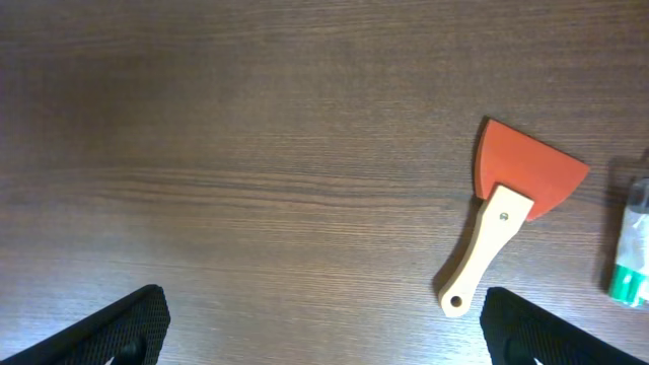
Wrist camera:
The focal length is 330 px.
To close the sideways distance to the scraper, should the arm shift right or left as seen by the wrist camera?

right

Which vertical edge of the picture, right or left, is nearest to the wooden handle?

right

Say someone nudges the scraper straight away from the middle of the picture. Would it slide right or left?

right

